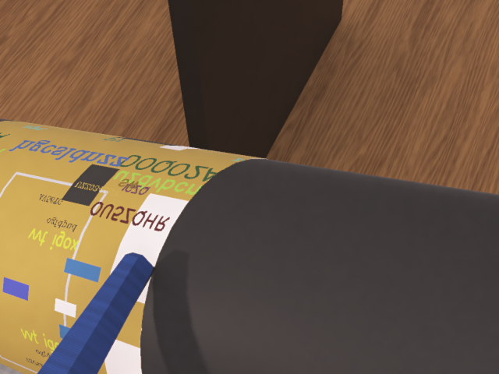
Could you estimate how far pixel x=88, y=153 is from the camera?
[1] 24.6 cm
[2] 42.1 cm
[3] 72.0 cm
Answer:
1
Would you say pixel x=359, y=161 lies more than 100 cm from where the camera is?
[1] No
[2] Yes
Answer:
2
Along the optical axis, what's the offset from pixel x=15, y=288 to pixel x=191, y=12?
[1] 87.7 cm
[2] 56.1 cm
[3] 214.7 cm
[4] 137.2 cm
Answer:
1
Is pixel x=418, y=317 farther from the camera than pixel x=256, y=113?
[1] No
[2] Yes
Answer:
1
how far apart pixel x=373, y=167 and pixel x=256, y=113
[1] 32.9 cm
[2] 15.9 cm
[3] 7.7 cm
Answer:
1
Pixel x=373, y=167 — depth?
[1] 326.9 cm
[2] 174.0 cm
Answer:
2
